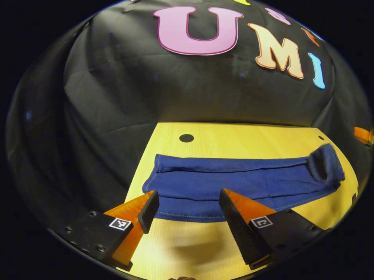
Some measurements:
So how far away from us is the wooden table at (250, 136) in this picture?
0.48 metres
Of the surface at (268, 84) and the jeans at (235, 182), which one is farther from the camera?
The surface at (268, 84)
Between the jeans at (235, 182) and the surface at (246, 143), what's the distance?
0.23 metres
